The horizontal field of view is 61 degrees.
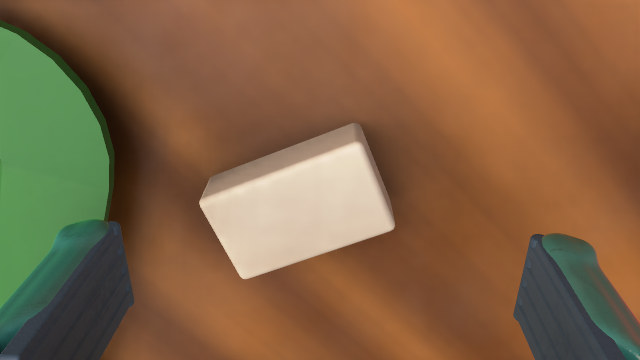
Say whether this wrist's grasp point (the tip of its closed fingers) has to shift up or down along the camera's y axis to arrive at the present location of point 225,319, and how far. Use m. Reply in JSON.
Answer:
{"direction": "down", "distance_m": 0.028}

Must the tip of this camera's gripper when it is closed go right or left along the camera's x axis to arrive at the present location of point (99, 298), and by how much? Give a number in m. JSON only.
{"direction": "left", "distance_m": 0.049}

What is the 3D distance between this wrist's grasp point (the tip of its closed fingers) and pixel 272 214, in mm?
27

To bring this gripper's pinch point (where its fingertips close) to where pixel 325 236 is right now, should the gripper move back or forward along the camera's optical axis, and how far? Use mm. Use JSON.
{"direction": "forward", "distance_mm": 23}

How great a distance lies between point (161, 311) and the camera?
194mm

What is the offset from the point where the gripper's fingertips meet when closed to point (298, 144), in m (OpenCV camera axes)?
(-0.007, -0.032, 0.028)

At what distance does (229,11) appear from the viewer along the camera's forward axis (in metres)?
0.149

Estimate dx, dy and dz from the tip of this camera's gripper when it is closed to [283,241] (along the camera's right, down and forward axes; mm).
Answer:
(-11, -3, 24)

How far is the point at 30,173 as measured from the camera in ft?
0.488

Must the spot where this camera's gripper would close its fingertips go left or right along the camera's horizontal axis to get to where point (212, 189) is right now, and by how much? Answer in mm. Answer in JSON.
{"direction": "left", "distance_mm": 32}

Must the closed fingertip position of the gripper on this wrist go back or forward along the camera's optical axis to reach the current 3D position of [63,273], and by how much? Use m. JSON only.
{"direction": "back", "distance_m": 0.024}

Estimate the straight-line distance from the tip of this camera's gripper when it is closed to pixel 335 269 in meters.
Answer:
0.051

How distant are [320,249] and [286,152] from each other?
3.0 centimetres

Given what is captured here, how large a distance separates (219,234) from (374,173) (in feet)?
0.159

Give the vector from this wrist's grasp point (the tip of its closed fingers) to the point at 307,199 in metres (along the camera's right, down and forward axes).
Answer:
(-0.004, -0.016, 0.018)

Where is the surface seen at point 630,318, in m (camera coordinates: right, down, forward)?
(0.058, 0.026, 0.102)

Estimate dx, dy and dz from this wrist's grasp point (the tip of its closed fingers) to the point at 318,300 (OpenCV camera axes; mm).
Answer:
(-1, 21, 56)

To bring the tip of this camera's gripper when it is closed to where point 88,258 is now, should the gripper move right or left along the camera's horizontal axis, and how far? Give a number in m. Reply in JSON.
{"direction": "left", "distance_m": 0.050}

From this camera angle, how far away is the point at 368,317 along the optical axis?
0.193 metres

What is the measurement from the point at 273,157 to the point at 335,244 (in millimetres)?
31
